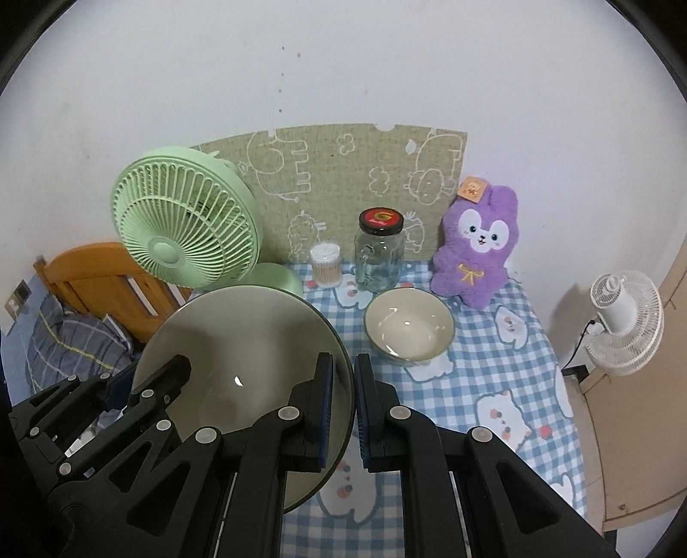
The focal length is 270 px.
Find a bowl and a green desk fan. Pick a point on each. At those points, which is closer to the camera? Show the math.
Bowl: pixel (408, 324), depth ~ 38.9 cm
Green desk fan: pixel (184, 216), depth ~ 22.1 cm
Comparison: 22.1 < 38.9
Closer to the camera: green desk fan
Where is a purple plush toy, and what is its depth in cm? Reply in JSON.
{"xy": [480, 233], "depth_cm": 37.9}
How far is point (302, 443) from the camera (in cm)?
6.8
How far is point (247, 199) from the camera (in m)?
0.250
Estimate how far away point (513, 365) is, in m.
0.354
